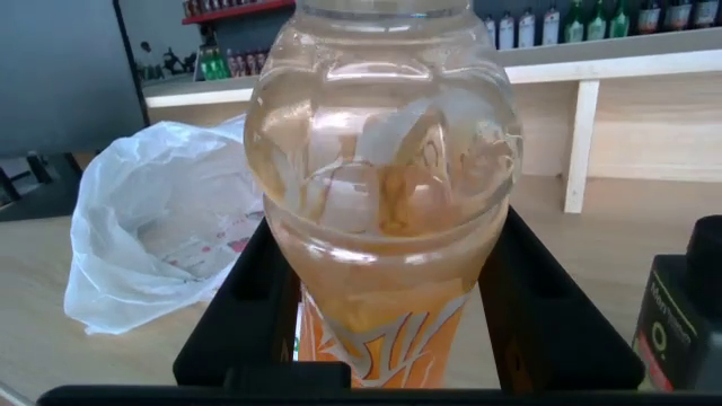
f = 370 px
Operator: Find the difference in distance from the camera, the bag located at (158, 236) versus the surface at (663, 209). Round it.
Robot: roughly 14 cm
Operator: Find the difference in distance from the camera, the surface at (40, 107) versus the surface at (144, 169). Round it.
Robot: roughly 21 cm
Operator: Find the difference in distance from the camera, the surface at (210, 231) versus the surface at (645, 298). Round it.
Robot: roughly 30 cm
